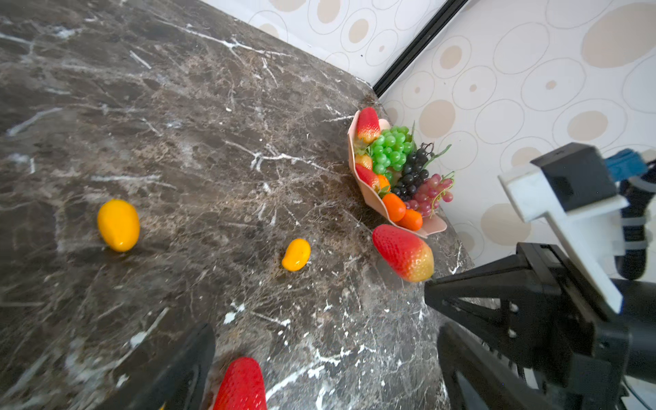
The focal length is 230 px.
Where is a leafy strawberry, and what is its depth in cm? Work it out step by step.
Location: (365, 174)
Endpoints: (355, 167), (380, 186)
Span in pixels = √((380 - 355)² + (186 - 167)²) = 31 px
True span ≈ 5.0 cm
Depth = focal length × true span / span in pixels = 230 × 5.0 / 31 = 37.1 cm
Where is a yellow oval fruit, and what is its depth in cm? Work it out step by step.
Location: (117, 214)
Endpoints: (118, 199), (118, 251)
Span in pixels = 251 - 199 = 52 px
True span ≈ 3.7 cm
Depth = focal length × true span / span in pixels = 230 × 3.7 / 52 = 16.4 cm
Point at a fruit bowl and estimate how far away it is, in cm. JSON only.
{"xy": [434, 224], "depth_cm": 41.7}
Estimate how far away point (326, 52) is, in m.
0.620
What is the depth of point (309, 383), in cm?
22.1
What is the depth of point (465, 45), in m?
0.635
